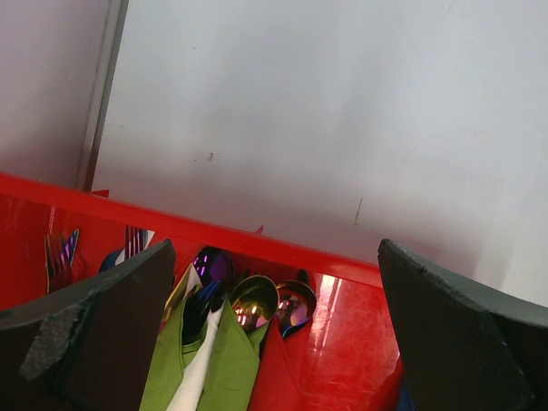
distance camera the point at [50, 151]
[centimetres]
33.0 centimetres.
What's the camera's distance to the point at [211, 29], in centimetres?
30.2 centimetres.
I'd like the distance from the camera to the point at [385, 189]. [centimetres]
30.4 centimetres.
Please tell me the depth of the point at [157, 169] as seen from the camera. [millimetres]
323 millimetres.
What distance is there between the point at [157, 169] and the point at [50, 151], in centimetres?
10.4 centimetres.
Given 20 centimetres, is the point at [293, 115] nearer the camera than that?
Nope.
